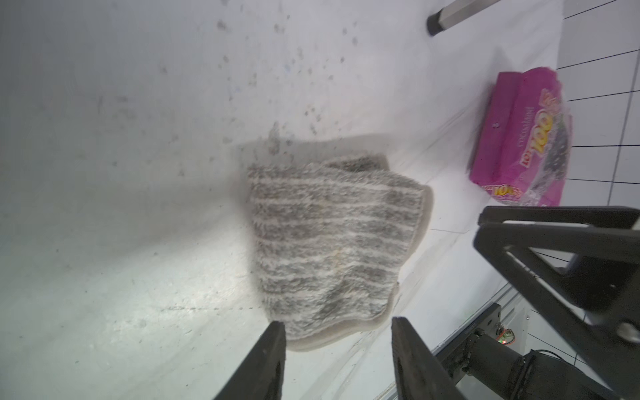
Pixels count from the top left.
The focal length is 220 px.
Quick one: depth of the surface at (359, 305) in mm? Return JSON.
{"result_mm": 165}
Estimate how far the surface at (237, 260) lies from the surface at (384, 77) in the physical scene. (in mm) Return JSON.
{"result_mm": 177}
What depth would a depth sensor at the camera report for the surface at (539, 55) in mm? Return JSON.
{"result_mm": 361}
